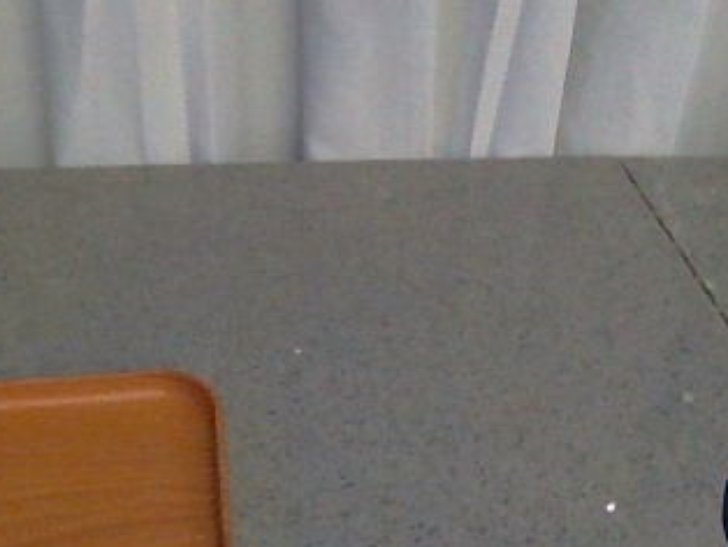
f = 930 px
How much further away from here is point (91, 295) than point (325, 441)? approximately 88 millimetres
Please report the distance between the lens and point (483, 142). approximately 679 millimetres
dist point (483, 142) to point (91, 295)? approximately 306 millimetres
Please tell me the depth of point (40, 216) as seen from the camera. approximately 605 millimetres
